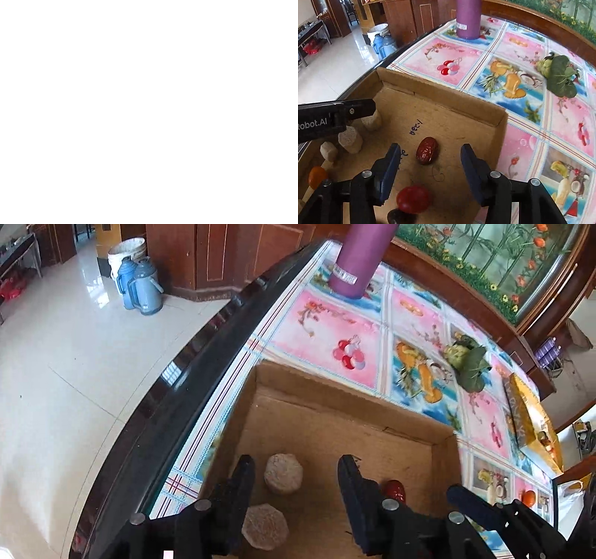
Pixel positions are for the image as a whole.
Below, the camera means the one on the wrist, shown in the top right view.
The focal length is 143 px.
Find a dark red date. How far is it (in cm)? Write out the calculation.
Position in the image: (427, 150)
Opposite edges: (421, 165), (434, 138)
Apparent size = √((434 - 421)² + (165 - 138)²) = 30 px
Actual size ≈ 3.3 cm
Distance = focal length × actual size / apparent size = 143 × 3.3 / 30 = 15.7 cm
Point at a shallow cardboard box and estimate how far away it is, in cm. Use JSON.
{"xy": [438, 95], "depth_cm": 18.4}
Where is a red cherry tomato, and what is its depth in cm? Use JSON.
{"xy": [413, 199], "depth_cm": 10.8}
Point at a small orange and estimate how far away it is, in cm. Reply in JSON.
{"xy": [317, 176], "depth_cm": 12.1}
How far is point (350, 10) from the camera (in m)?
2.85
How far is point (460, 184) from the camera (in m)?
0.14
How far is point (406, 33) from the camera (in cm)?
135.2
